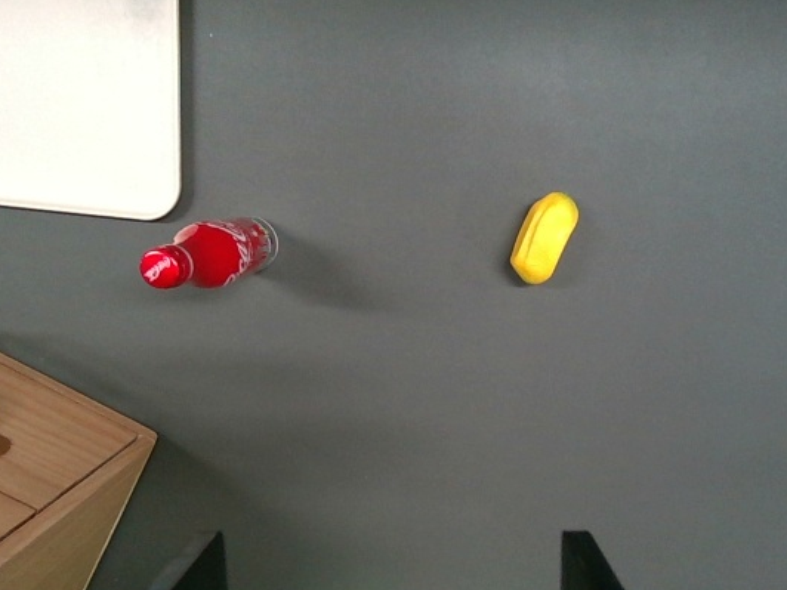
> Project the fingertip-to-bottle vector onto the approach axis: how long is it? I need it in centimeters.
27.1 centimeters
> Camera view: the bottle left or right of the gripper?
left
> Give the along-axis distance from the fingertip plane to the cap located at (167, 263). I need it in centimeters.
22.4 centimeters
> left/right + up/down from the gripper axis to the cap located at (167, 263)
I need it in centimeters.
left by 15.6 centimeters; up by 7.9 centimeters
